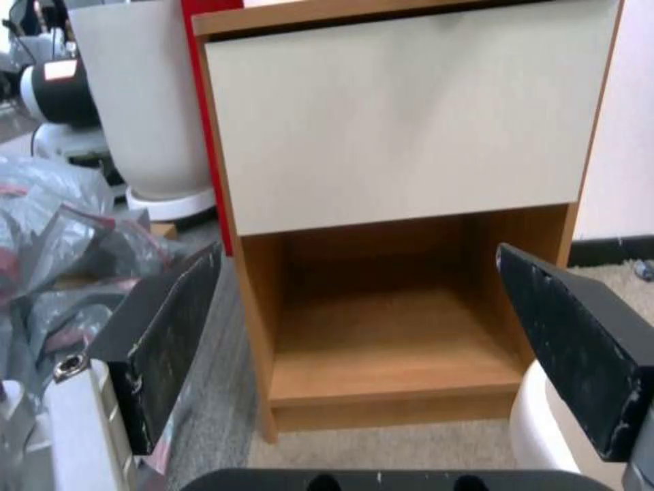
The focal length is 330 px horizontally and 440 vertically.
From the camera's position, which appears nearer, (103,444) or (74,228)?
(103,444)

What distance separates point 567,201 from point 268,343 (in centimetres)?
39.5

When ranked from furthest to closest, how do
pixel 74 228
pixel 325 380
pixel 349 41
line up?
pixel 74 228 > pixel 325 380 > pixel 349 41

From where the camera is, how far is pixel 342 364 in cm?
50.4

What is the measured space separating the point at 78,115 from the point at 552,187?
1356 mm

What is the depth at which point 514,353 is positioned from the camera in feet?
1.600

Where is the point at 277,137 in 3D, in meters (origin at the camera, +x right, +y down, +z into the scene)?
(-0.046, -0.078, 0.322)

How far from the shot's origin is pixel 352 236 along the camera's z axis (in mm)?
711

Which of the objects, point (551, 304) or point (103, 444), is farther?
point (551, 304)

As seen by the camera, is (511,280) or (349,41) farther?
(349,41)

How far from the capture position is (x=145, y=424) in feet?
0.251

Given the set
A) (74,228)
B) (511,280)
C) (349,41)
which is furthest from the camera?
(74,228)

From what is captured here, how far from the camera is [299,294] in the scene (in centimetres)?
64.0

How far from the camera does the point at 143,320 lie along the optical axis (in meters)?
0.082

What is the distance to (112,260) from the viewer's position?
733mm

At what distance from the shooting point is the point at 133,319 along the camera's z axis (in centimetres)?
8.3

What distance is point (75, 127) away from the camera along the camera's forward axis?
3.819 ft

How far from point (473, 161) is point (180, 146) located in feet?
2.742

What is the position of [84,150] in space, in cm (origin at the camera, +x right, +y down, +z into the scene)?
(-87.3, -25.8, 119.7)

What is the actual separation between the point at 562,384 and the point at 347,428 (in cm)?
45.5

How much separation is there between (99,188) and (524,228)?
782mm

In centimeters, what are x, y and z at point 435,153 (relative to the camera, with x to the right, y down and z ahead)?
(10.9, -6.7, 32.5)

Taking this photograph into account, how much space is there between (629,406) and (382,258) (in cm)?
63.9
